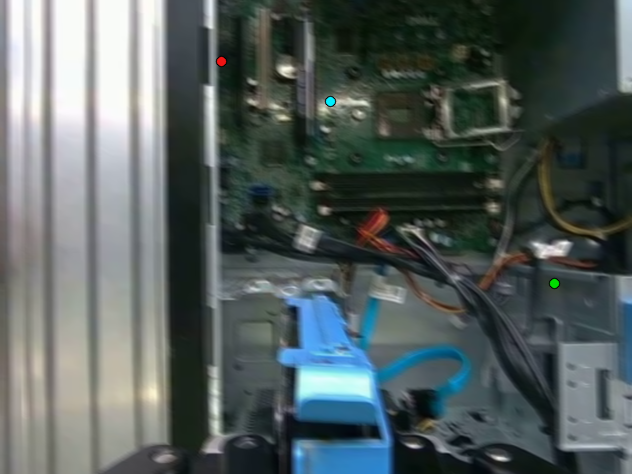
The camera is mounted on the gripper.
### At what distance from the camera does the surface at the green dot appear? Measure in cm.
33.9 centimetres

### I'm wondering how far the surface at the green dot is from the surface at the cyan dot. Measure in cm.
22.7 centimetres

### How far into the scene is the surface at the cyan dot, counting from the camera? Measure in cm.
41.2 centimetres

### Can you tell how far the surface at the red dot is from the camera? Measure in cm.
40.6 centimetres

